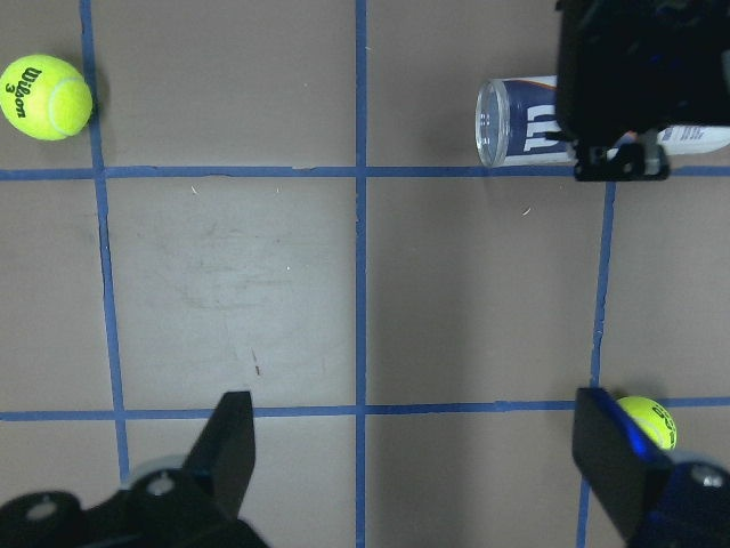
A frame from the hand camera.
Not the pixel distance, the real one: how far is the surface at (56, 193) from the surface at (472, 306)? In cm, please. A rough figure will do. The distance is about 41 centimetres.
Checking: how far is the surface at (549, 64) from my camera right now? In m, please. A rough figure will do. Estimated at 0.49 metres.
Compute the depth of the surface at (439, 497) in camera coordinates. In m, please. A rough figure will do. Its depth is about 0.56 metres.
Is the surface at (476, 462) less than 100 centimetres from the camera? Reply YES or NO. YES
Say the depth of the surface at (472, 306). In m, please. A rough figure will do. It's roughly 0.53 metres from the lens.
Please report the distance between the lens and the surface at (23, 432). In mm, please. It's about 528 millimetres away.
